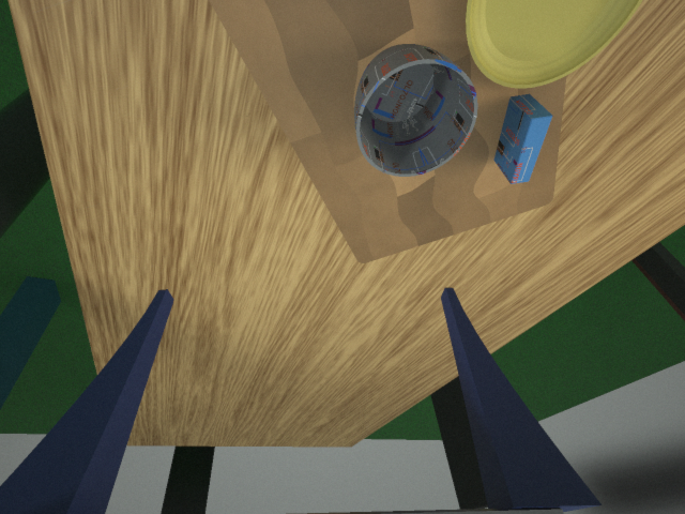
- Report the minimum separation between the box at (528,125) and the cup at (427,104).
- 2.7 in
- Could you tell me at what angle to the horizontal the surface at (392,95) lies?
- 0 deg
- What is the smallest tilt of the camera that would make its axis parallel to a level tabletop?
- 42 deg
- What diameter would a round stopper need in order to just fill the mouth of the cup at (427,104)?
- 3.3 in
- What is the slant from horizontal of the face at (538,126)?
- 0 deg
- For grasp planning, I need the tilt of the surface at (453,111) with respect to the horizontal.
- 82 deg
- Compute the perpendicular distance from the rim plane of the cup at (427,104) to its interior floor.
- 2.7 in
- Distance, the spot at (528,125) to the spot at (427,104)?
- 3.5 in
